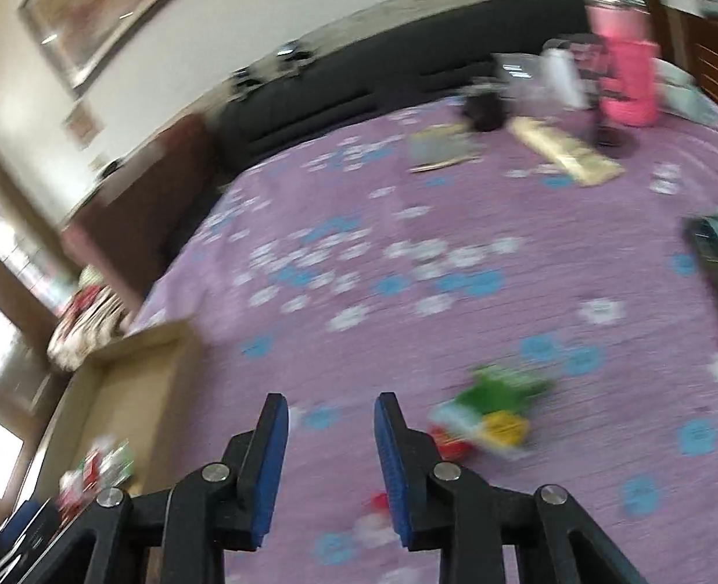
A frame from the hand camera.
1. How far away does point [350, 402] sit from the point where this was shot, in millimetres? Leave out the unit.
229
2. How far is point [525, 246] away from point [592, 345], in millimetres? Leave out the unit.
101
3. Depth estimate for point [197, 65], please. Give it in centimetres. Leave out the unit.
145.3
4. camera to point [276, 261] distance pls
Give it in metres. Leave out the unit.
0.390
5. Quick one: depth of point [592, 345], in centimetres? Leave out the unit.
18.2
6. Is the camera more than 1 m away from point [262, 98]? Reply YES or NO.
YES.
